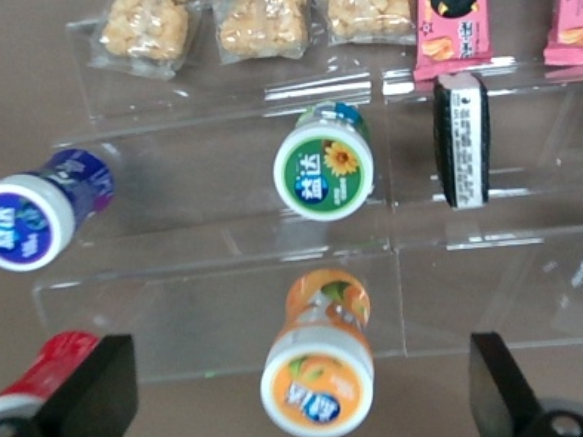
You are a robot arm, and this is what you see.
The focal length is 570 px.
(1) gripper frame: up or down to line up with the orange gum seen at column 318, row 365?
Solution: down
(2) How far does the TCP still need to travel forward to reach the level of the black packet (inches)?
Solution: 7.5 in
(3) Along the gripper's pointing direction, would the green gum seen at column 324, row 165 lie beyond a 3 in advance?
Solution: yes
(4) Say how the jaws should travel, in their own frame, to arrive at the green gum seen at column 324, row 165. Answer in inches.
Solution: 0.1 in to the left; 0.8 in up; 6.5 in forward
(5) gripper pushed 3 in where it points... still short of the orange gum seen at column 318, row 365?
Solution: yes
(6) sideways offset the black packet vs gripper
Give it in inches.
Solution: 3.1 in to the right
